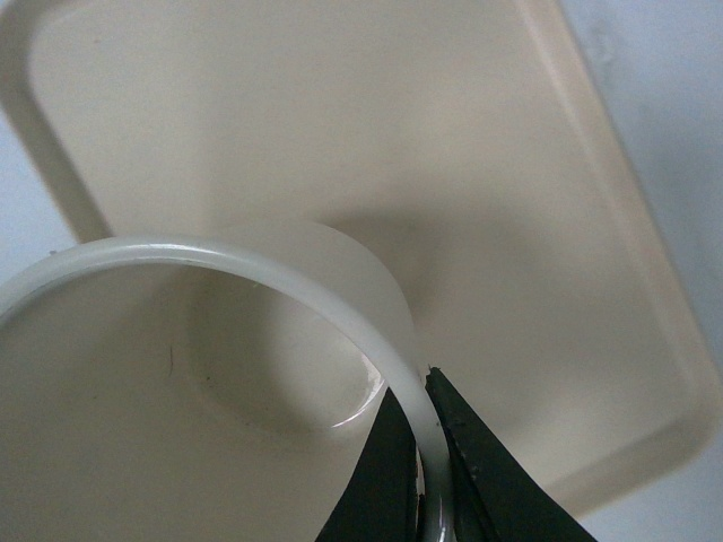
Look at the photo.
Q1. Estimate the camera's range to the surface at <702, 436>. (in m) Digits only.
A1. 0.204

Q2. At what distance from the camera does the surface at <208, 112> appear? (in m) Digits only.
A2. 0.189

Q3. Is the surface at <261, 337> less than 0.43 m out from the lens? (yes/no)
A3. yes

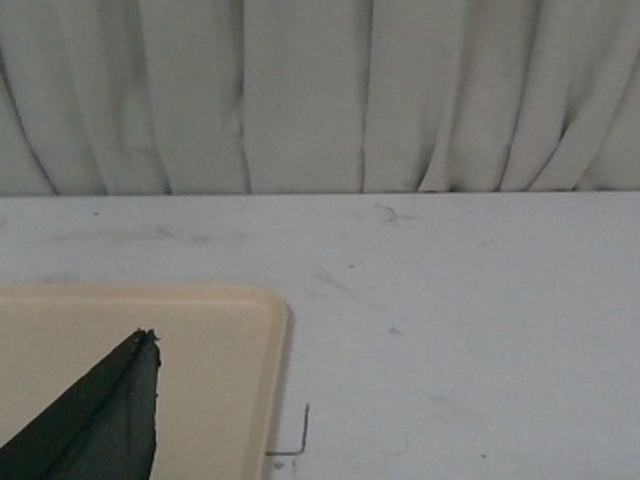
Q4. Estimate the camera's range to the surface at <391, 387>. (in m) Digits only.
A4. 0.438

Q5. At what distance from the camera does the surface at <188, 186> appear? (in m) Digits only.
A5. 0.621

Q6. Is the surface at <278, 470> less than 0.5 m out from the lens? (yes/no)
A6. yes

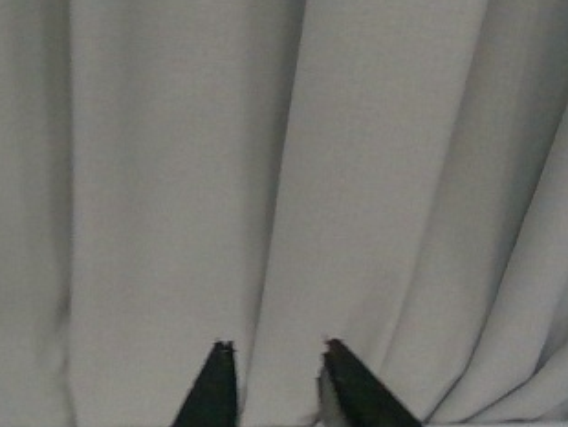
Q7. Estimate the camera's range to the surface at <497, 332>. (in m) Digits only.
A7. 0.405

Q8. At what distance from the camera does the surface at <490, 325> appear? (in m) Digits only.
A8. 0.403

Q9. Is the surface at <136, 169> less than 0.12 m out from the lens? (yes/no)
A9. no

